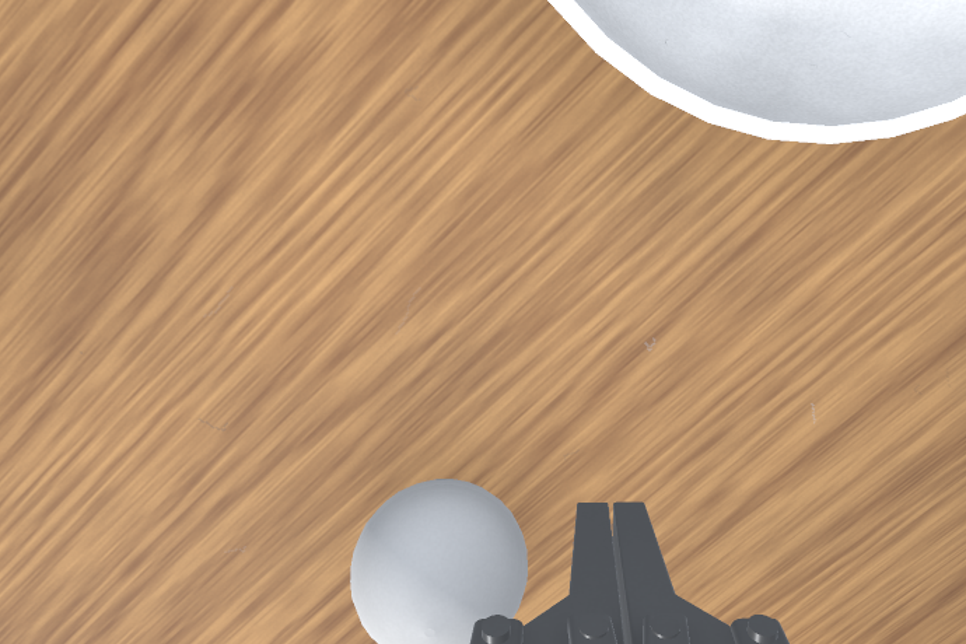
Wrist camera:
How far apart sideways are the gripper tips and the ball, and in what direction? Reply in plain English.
Close to 0.037 m left.
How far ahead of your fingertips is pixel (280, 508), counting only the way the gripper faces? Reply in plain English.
Approximately 0.031 m.
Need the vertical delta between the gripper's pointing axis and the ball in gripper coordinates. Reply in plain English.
A correction of 0.004 m down.
